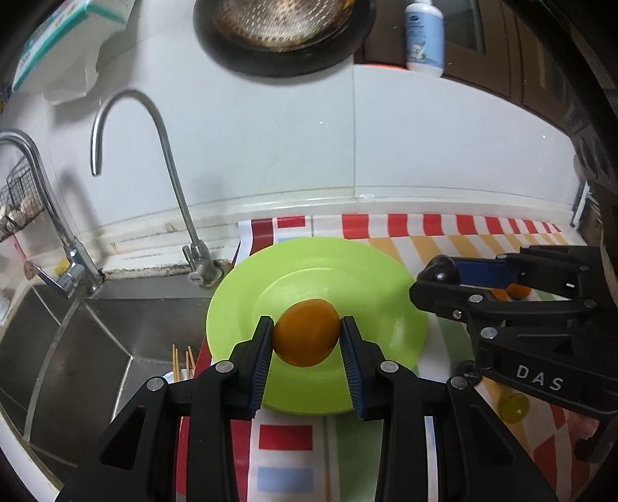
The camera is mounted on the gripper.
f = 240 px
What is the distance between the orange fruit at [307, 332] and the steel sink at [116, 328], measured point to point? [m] 0.455 m
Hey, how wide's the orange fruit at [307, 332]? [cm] 3.1 cm
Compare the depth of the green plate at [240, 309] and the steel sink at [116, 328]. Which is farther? The steel sink
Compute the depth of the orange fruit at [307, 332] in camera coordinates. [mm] 105 mm
